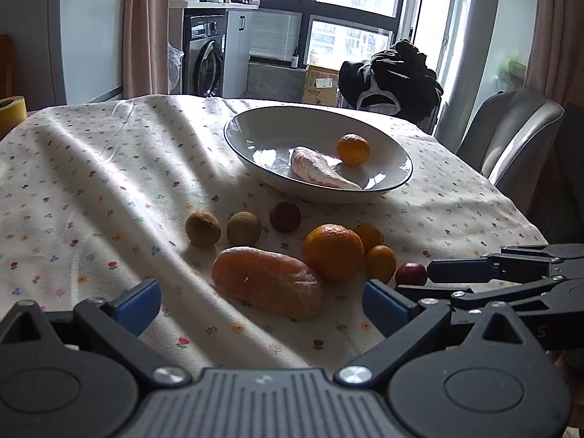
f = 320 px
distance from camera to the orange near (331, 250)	20.6 centimeters
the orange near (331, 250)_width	4.2 centimeters
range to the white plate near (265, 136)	38.1 centimeters
